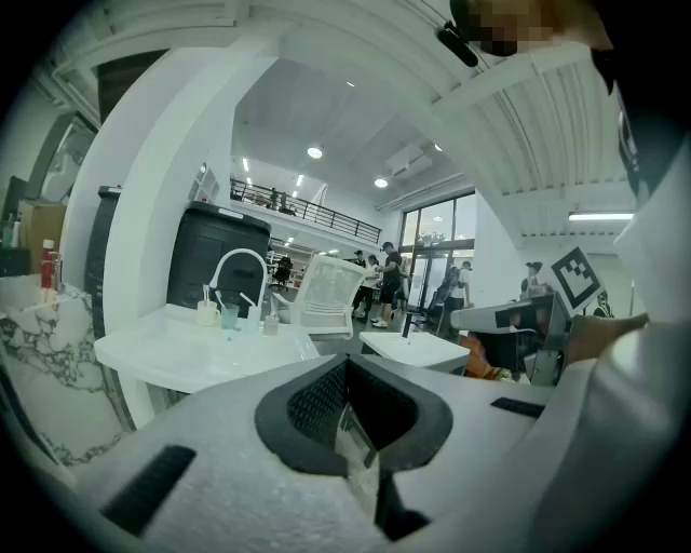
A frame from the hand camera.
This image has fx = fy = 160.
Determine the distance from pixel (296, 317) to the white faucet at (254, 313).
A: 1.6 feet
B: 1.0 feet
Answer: B: 1.0 feet
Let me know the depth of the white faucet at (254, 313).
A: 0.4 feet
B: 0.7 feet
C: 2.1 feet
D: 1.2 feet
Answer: C: 2.1 feet
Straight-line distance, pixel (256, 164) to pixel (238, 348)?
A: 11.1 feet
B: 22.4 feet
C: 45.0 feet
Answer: B: 22.4 feet
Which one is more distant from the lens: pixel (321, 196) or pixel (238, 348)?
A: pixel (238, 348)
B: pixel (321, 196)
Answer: B: pixel (321, 196)
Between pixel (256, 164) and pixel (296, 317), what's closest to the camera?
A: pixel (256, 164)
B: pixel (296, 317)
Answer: B: pixel (296, 317)
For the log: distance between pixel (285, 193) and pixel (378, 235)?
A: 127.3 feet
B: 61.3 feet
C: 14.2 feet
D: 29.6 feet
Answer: C: 14.2 feet
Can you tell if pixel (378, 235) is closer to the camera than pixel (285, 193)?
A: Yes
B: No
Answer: B: No
